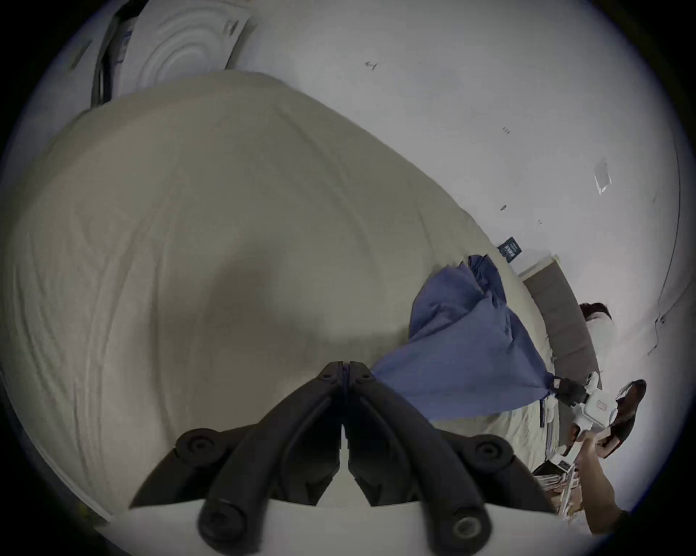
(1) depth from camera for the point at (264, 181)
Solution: 0.220 m from the camera.
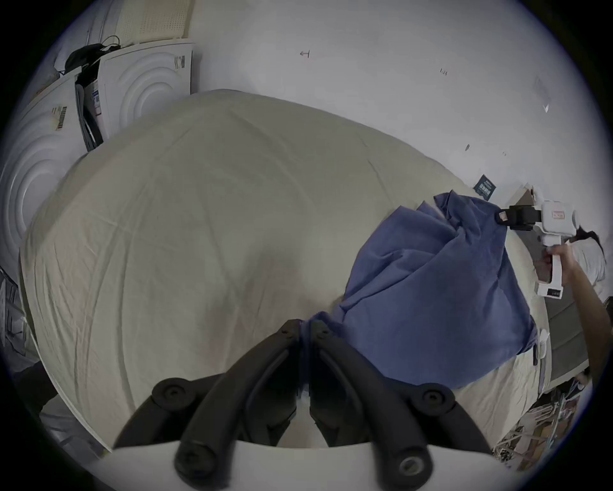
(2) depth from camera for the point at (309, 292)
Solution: 0.171 m from the camera.
